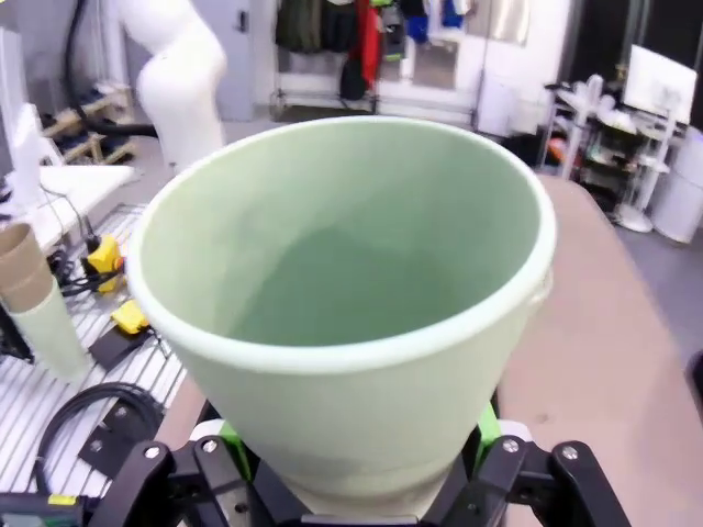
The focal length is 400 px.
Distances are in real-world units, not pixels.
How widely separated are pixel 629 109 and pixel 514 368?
2.755m

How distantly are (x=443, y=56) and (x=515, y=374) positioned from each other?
3.315 metres

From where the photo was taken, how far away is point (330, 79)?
10.581 ft

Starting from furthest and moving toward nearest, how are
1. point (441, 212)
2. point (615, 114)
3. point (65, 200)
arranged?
point (615, 114) > point (65, 200) > point (441, 212)

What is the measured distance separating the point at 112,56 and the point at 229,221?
12.583 feet

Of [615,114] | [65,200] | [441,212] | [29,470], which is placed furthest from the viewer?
[615,114]

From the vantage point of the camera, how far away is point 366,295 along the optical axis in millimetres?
141

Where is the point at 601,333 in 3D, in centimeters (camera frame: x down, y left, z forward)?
(6.4, -29.1, 37.6)

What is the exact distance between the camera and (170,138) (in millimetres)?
539

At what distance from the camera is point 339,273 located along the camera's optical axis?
13.7cm

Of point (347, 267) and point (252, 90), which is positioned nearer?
point (347, 267)

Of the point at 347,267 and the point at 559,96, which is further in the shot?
the point at 559,96

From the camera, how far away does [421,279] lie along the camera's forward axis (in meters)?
0.130

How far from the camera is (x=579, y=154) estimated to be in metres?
2.340

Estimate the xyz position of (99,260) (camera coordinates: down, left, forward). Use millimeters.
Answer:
(-26, 421, 615)

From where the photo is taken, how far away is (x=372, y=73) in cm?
295.0

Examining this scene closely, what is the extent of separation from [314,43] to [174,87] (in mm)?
2901

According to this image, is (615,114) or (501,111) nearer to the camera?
(615,114)

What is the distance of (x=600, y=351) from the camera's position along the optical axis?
35.7 cm

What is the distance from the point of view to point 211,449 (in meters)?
0.095

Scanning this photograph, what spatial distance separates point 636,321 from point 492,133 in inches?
119.49

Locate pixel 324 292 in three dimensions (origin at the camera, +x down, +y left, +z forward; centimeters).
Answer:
(0.6, 0.5, 13.9)

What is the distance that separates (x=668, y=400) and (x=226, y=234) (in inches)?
17.16
